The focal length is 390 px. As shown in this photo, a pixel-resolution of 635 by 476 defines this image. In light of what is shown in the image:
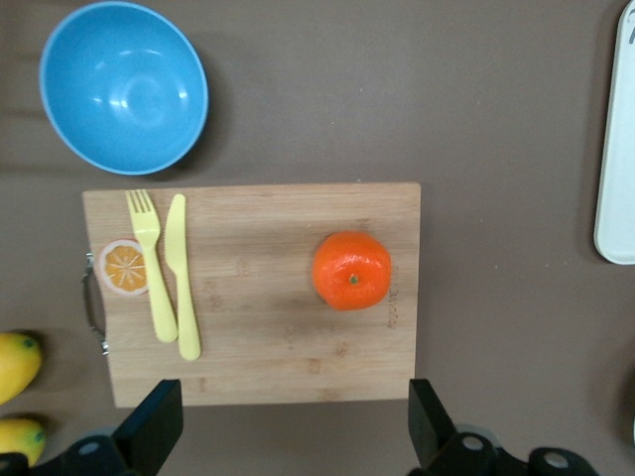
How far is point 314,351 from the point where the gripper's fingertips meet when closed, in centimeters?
25.6

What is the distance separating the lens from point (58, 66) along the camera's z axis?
0.319m

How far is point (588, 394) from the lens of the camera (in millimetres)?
449

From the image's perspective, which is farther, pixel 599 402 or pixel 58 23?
pixel 599 402

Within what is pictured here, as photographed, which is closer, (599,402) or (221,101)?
(221,101)

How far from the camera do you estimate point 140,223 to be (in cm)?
37.5

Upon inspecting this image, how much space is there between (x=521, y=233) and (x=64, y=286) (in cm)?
48.9

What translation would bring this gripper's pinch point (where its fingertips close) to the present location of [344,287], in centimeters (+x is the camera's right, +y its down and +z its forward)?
(3.1, -2.3, 17.5)

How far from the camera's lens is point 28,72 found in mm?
363

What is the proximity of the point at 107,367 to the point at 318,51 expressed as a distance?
404 mm

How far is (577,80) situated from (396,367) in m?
0.346

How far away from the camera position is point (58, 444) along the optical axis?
17.46 inches

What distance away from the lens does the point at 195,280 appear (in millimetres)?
392

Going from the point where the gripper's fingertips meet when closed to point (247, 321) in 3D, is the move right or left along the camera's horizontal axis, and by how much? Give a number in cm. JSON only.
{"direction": "left", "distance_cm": 6.7}

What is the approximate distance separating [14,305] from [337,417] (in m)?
0.376

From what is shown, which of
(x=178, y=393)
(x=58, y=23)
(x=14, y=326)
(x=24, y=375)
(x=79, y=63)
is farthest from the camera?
(x=14, y=326)

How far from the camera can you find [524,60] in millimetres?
372

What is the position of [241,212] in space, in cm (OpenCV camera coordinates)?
(-7.8, -2.9, 38.0)

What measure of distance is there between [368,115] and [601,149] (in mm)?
243

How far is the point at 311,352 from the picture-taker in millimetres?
414

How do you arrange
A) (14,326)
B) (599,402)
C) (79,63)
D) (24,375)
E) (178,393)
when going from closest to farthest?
(178,393) → (79,63) → (24,375) → (14,326) → (599,402)

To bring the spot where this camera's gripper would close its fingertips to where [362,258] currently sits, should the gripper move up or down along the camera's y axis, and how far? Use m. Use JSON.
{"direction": "up", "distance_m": 0.048}

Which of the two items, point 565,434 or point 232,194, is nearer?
point 232,194

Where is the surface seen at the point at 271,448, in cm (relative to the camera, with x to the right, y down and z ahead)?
(-5.9, 24.4, 45.2)

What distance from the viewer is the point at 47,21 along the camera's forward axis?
35.5 centimetres

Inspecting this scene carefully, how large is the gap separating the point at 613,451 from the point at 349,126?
0.501m

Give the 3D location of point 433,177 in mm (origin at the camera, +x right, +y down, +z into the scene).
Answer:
(115, -67, 393)
